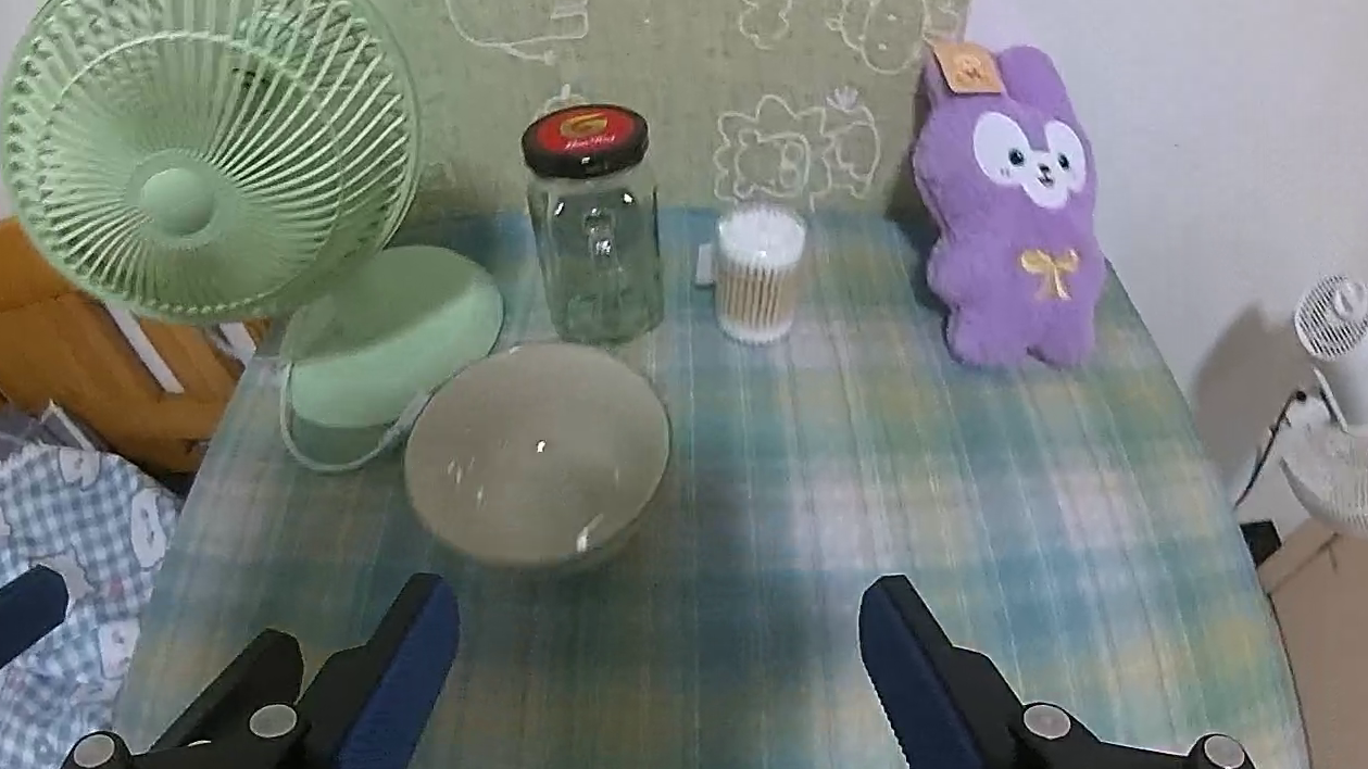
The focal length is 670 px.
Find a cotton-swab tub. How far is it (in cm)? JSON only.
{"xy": [757, 274], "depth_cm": 38.9}
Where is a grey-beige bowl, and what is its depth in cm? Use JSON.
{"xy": [538, 458], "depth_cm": 35.0}
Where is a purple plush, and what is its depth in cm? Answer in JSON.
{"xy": [1015, 209], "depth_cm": 36.2}
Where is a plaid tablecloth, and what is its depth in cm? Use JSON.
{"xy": [770, 493], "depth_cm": 36.1}
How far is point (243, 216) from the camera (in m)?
0.24
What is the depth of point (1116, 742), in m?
0.25
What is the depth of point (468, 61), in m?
0.41
